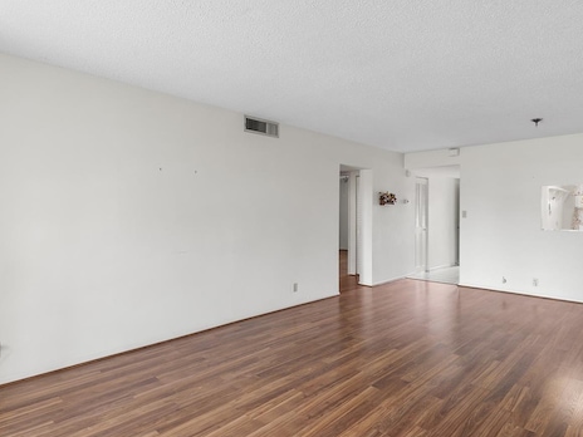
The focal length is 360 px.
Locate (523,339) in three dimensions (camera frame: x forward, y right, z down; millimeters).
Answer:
(3802, 2522, 1311)

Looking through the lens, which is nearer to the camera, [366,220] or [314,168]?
[314,168]

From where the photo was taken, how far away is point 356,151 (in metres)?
6.33

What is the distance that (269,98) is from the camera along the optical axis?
4.02 m

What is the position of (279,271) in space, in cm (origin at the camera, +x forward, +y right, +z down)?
(520, -15, 74)

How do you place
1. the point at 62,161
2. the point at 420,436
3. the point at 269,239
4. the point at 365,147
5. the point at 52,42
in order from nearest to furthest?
the point at 420,436, the point at 52,42, the point at 62,161, the point at 269,239, the point at 365,147

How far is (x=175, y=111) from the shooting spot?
4.08m

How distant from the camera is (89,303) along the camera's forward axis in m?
3.55

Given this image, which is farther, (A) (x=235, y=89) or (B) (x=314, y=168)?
(B) (x=314, y=168)

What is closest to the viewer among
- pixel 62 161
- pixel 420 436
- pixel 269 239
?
pixel 420 436

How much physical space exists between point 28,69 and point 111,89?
63 centimetres

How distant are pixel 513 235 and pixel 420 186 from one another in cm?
252

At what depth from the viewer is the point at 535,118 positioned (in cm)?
441

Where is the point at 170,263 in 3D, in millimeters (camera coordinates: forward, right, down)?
(4072, -1284, 471)

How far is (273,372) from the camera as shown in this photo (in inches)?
128

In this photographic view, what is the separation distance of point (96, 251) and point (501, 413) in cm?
359

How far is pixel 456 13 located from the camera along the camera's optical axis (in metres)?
2.11

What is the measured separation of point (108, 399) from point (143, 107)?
105 inches

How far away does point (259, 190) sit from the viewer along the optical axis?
491cm

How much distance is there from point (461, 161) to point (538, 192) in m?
1.41

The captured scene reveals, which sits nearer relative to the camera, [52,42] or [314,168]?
[52,42]

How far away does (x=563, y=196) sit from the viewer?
539 cm

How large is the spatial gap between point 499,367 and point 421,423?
1276 mm
